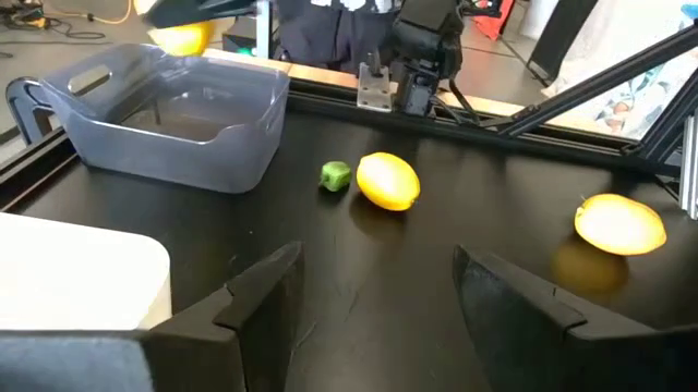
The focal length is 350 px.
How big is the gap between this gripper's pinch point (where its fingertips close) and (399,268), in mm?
202

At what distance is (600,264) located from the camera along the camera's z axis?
0.351 metres

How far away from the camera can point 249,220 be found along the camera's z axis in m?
0.321

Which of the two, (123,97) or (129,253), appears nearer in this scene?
(129,253)

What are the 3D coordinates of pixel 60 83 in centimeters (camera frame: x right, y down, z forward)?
(-26.4, -10.5, 31.7)

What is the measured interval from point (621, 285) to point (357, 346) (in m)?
0.267

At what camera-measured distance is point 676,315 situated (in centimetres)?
31.4

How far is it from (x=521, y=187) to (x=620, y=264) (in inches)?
5.08

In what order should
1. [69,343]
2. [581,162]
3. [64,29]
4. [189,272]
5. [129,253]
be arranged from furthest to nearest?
1. [64,29]
2. [581,162]
3. [189,272]
4. [129,253]
5. [69,343]

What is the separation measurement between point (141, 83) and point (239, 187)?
0.209 metres

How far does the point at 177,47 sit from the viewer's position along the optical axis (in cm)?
26.6

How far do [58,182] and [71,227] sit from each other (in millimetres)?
187

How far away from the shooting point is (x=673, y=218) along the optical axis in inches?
17.31

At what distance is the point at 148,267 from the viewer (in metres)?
0.176

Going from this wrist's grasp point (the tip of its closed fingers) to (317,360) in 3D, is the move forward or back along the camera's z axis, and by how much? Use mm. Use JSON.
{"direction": "forward", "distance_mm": 122}

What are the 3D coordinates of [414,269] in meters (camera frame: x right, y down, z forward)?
(0.055, 0.061, 0.307)

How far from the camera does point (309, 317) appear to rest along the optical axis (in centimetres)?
25.5

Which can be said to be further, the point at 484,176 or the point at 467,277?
the point at 484,176

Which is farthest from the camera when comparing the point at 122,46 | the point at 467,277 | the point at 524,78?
the point at 524,78

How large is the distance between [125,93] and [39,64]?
2.830 metres

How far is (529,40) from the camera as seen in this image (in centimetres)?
470.0

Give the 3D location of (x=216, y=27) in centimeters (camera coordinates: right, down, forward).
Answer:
(-10.2, -13.0, 26.6)

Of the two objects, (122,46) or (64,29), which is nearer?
(122,46)

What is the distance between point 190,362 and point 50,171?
38.9 cm

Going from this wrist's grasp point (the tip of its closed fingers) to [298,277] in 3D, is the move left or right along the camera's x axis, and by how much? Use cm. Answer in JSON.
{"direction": "left", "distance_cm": 2.4}

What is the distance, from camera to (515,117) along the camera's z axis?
1.664 ft

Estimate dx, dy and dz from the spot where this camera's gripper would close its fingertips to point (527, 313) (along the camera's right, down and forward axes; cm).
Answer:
(2.5, 0.4, -4.0)
